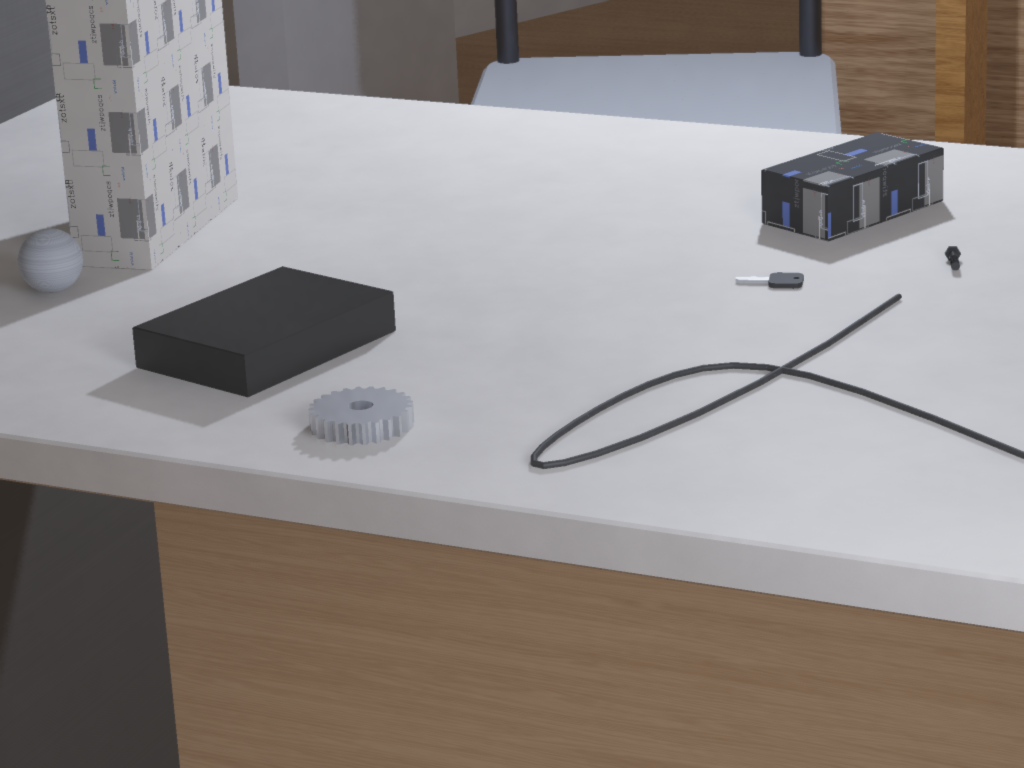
distance between the surface at (137,74) and the key near (777,280) (feet) ... 1.5
lens-to-ball near (50,260) distance (feet) ... 6.0
farther target (the surface at (557,245), the surface at (697,486)) ... surface at (557,245)
the surface at (151,324) vs the surface at (206,99) nearer camera ... surface at (151,324)
lens-to-box near (852,186) distance (feet) ... 6.2
nearer item, the surface at (402,618) vs the key near (777,280) ... key near (777,280)
estimated depth of the surface at (78,121) (feet) ... 6.1
depth to the surface at (137,74) (feet) ... 6.1
